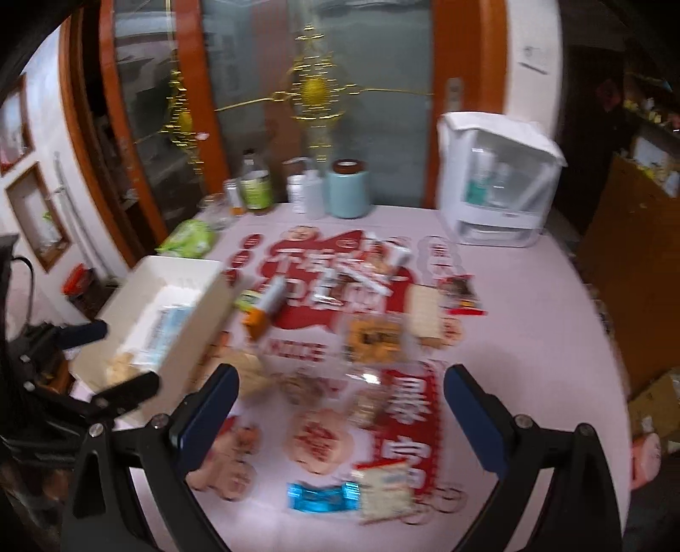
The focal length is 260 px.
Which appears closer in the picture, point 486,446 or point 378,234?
point 486,446

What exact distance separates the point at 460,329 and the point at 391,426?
0.669ft

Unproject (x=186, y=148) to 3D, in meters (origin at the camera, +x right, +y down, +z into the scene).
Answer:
(-0.533, -0.495, 0.680)

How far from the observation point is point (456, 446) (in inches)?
10.99

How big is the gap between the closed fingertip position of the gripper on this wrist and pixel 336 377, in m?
0.253

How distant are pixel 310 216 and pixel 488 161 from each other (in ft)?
1.506

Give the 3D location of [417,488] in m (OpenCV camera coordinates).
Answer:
(0.096, 0.246, 0.246)

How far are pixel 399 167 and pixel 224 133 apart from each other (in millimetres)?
530

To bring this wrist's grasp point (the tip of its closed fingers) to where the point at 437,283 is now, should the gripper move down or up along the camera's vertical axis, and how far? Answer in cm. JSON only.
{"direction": "up", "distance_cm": 5.3}

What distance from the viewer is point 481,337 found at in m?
0.391

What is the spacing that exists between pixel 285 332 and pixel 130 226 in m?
1.254

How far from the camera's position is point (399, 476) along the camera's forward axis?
25.1 cm

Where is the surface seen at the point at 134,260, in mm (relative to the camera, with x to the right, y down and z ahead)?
(-1114, -173, 1067)

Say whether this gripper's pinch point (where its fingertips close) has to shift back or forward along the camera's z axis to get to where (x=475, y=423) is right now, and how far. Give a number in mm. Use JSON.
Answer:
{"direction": "back", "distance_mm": 53}

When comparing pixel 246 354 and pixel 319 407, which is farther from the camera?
pixel 246 354

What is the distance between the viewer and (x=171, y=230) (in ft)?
3.189

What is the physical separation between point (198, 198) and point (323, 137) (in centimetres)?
54.5

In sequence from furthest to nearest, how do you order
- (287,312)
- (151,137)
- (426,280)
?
(151,137) > (426,280) > (287,312)

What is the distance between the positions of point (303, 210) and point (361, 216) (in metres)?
0.156

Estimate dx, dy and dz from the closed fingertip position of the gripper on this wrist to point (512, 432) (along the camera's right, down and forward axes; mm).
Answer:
(53, 8, -69)

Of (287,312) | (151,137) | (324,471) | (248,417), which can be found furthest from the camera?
(151,137)

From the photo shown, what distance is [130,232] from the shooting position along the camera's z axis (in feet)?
3.338

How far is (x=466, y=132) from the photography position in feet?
1.254

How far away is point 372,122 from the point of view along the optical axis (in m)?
0.566

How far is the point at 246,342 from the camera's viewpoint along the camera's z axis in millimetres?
415

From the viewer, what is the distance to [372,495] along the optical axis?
23.8cm

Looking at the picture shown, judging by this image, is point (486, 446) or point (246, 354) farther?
point (246, 354)
